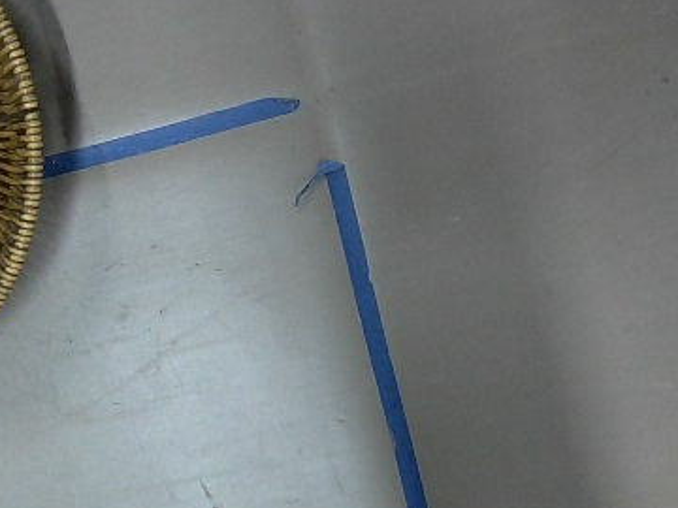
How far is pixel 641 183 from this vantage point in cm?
42.5

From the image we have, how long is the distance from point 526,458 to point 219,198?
0.20m

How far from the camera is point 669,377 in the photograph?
43.6cm

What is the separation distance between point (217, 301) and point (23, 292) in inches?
3.79

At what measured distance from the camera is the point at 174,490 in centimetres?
43.7

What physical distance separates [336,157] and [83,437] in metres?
0.19

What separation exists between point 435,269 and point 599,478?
135 millimetres

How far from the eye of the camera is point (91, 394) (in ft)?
1.41

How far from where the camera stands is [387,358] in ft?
1.42

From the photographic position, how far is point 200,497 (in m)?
0.44

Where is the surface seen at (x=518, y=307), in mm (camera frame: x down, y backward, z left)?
(26, -431, -87)

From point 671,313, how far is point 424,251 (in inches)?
4.87

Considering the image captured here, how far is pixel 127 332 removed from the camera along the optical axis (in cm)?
42.8

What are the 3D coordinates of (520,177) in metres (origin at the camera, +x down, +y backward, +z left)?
(-0.036, -0.424, -0.086)

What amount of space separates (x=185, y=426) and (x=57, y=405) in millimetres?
66

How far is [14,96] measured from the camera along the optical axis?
38.3 centimetres

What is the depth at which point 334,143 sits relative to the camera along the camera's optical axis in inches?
16.53

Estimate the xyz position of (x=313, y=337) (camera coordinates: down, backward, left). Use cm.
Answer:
(4.1, -43.0, 1.3)
